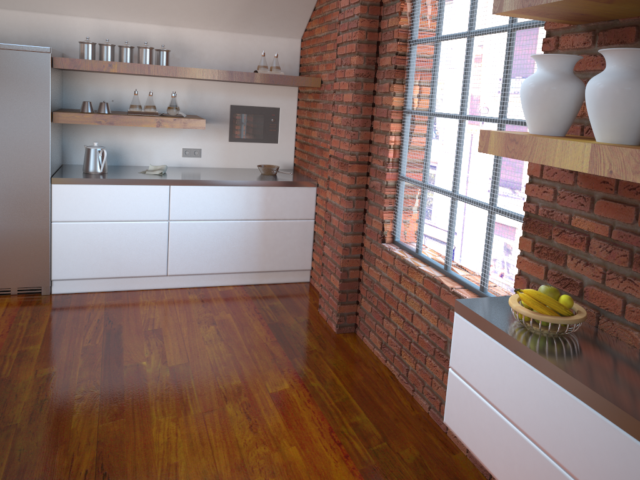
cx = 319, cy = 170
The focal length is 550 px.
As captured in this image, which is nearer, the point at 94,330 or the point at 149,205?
the point at 94,330

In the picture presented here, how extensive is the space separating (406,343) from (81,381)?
1.74m

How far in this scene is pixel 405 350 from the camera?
3057 mm

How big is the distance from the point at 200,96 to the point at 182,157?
1.83 feet

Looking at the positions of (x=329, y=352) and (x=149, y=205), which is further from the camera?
(x=149, y=205)

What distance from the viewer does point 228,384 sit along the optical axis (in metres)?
2.94

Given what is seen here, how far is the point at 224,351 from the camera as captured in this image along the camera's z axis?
331cm

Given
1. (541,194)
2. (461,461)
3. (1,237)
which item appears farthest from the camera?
(1,237)

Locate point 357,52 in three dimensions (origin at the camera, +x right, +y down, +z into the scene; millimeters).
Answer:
(236, -741, 3434)

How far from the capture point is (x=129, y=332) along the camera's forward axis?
11.4ft

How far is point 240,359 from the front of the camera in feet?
10.6

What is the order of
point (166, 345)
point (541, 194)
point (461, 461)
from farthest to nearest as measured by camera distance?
point (166, 345)
point (461, 461)
point (541, 194)

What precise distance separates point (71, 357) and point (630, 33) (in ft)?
10.3

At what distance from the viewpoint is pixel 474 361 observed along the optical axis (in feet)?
6.09

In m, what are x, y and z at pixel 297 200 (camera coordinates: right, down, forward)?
(-0.18, 0.25, 4.50)

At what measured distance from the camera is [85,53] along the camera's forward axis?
4063mm

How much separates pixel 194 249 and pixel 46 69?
1.66 m

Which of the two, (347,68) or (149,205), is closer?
(347,68)

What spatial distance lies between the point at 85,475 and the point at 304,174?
3.04 metres

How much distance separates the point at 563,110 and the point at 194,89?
3669mm

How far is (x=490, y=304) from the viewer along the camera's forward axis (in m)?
1.94

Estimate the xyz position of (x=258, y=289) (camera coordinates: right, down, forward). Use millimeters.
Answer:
(-494, 948, 4411)

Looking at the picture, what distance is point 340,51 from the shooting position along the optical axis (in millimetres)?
3693
